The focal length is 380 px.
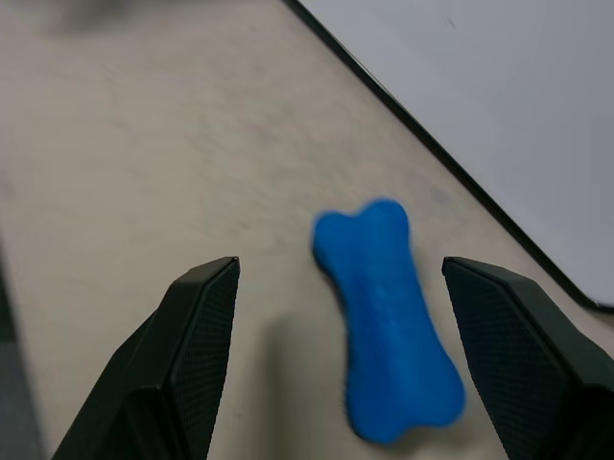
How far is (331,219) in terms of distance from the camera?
148 millimetres

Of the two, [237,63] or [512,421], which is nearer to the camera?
[512,421]

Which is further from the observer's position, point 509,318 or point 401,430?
point 401,430

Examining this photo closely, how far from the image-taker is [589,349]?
63 mm

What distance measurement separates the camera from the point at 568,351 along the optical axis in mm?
62

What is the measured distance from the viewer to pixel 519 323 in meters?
0.07

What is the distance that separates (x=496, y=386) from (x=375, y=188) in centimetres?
11.0

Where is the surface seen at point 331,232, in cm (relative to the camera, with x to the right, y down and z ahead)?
(1.1, 0.1, 14.4)

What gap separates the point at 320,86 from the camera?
0.20 meters

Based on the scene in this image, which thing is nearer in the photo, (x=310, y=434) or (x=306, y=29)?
(x=310, y=434)

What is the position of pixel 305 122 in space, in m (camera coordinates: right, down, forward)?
(0.002, -0.054, 0.189)

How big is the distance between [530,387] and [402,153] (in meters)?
0.14

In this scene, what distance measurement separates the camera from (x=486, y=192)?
0.17 meters

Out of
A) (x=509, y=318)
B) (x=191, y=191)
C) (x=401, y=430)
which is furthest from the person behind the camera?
(x=191, y=191)

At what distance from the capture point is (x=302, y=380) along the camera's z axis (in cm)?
12.8

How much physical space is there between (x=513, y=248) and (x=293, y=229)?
0.10 m

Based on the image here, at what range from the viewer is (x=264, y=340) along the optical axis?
0.437ft

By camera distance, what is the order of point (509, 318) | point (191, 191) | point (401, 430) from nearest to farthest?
point (509, 318), point (401, 430), point (191, 191)

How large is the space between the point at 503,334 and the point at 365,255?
65 mm

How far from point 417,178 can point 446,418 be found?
0.11 meters

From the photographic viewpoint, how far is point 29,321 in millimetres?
128

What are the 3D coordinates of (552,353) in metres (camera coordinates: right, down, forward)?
(0.041, 0.020, 0.062)

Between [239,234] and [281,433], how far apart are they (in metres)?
0.07
